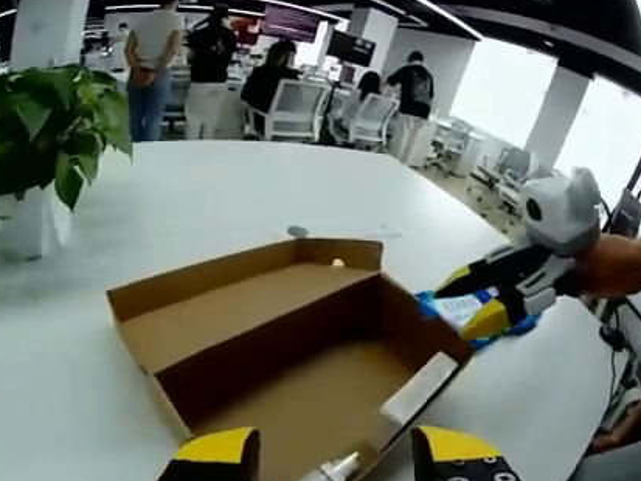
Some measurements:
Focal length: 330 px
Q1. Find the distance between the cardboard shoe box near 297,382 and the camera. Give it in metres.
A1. approximately 0.334m

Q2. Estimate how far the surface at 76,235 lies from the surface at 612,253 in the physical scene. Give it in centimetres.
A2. approximately 74.8cm

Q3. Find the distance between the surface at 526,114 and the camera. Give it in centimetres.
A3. approximately 419.9cm

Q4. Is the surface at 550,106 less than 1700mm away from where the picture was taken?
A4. no

